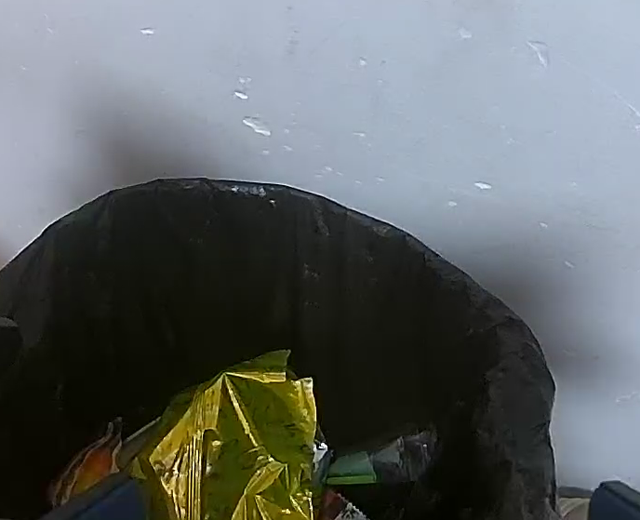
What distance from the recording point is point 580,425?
15.17 inches

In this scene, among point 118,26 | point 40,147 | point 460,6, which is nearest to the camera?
point 460,6

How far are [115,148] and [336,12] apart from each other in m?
0.169

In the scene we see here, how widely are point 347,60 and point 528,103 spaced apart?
72 millimetres

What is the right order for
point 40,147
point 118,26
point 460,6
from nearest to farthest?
point 460,6 < point 118,26 < point 40,147

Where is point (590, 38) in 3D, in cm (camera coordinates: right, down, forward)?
(8.9, -7.6, 21.4)

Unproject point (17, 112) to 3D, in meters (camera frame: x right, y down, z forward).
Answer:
(-0.181, -0.090, 0.381)

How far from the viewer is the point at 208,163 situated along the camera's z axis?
1.133 ft

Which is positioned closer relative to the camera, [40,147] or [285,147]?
[285,147]

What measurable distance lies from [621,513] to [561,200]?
0.602 ft

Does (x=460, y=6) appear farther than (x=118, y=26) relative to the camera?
No

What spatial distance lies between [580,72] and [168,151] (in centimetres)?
21.0

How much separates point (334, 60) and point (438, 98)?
0.143 feet

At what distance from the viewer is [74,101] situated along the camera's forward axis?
0.354 metres

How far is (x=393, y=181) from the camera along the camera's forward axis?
0.305m

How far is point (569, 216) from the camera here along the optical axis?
277 mm

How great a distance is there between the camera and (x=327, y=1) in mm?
246

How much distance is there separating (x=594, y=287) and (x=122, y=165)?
0.842 ft

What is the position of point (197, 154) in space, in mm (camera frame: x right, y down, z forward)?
(-62, -53, 344)

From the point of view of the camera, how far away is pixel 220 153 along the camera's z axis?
1.107ft

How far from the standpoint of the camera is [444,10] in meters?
0.230

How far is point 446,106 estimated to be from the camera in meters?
0.263

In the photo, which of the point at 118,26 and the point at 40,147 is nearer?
the point at 118,26
